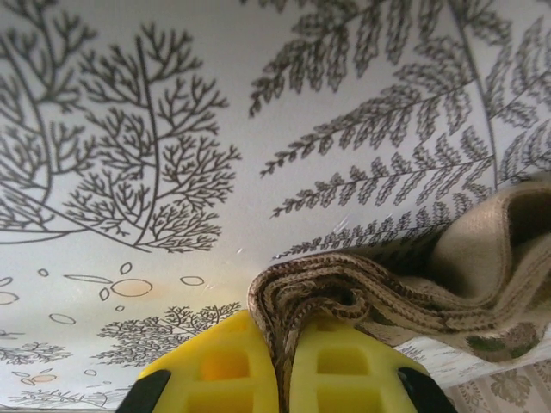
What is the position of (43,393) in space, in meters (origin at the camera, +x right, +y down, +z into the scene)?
(-0.091, 0.072, 0.129)

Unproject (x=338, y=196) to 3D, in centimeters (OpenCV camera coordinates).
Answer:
(1.2, -0.2, 6.7)

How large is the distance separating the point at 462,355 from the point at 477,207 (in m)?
0.29

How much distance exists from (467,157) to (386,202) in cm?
1.8

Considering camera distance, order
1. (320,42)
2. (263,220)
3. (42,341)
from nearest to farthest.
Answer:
(320,42)
(263,220)
(42,341)

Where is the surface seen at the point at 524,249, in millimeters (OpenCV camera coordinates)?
(59, 10, 80)

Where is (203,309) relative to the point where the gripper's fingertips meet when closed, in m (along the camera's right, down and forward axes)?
(-0.024, -0.005, 0.004)

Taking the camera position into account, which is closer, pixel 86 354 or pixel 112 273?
pixel 112 273

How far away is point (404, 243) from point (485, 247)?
0.063ft

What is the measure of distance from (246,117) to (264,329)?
0.172 ft

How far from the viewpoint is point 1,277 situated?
65 millimetres

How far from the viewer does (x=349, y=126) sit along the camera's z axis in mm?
53

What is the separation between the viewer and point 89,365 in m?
0.12

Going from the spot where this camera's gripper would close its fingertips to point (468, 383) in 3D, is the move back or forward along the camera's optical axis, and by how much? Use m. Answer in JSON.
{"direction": "forward", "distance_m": 0.550}

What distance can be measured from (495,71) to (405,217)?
3.7 centimetres

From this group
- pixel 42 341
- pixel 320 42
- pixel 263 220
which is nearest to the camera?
pixel 320 42

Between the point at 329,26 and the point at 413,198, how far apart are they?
0.05 metres

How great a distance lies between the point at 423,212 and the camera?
0.08m

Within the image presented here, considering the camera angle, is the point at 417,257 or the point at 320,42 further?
the point at 417,257

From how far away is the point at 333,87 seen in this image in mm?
46

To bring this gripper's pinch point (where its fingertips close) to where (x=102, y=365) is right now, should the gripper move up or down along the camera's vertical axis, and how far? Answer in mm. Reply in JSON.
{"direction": "down", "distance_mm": 22}

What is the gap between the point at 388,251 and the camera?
9.2 cm

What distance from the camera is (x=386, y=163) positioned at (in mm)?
62

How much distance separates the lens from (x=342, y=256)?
8.4cm

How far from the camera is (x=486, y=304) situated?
8.1cm

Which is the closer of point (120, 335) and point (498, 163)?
point (498, 163)

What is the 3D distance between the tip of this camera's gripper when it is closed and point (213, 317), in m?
0.02
